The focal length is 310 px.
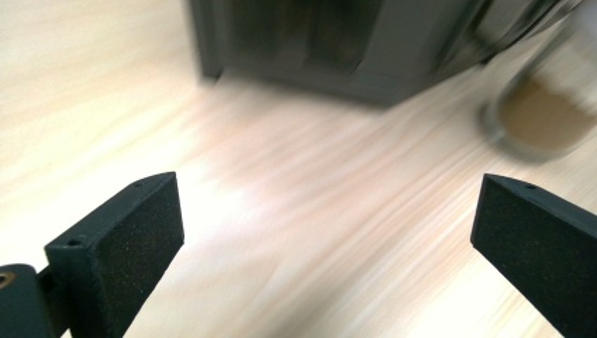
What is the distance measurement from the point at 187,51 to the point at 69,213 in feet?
0.583

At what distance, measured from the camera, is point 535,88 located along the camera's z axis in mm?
242

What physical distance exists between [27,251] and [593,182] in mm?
418

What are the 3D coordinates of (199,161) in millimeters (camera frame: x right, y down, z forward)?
(-73, -6, 225)

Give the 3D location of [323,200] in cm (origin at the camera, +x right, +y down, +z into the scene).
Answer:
(1.7, 2.2, 21.8)

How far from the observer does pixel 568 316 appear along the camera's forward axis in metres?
0.071

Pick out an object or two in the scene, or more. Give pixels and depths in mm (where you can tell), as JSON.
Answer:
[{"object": "rack", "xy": [338, 42]}, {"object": "jar", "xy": [547, 117], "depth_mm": 242}]

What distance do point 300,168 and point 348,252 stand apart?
0.071m

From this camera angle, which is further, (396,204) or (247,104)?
(247,104)

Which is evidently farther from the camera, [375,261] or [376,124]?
[376,124]

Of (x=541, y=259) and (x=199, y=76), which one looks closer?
(x=541, y=259)

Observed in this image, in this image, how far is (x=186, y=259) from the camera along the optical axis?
7.36 inches

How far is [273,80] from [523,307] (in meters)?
0.254

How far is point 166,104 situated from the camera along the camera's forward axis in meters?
0.251

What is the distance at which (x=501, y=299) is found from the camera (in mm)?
196

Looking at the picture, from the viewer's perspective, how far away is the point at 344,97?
28.1 centimetres

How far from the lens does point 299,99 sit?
27.3 centimetres

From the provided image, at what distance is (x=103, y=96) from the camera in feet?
0.807
